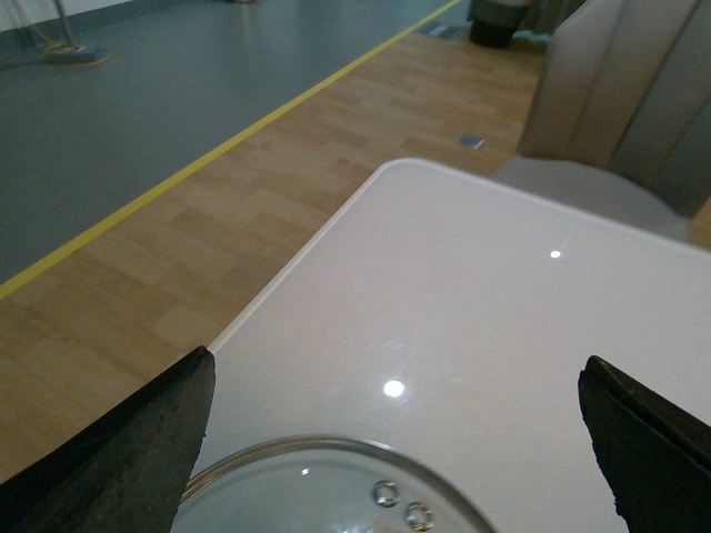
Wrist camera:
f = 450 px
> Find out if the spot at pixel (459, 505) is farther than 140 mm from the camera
yes
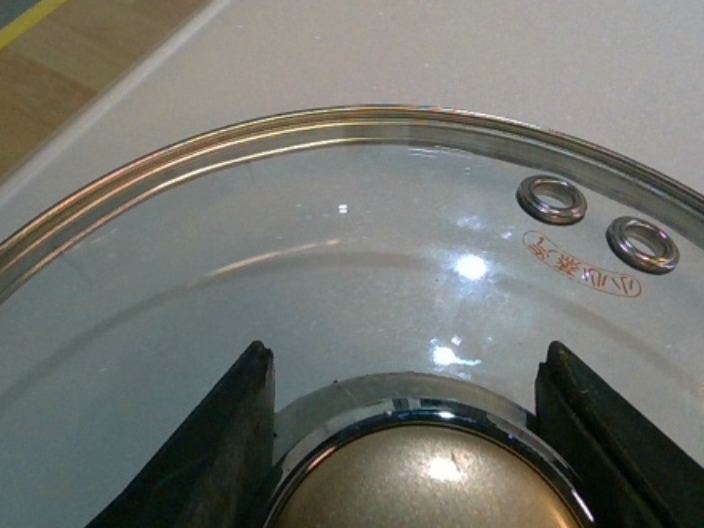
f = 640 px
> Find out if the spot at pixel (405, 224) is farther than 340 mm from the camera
no
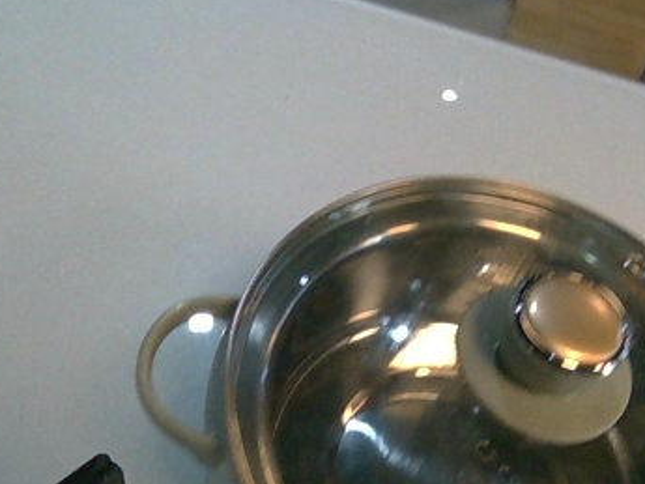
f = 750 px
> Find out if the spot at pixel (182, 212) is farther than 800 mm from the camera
no
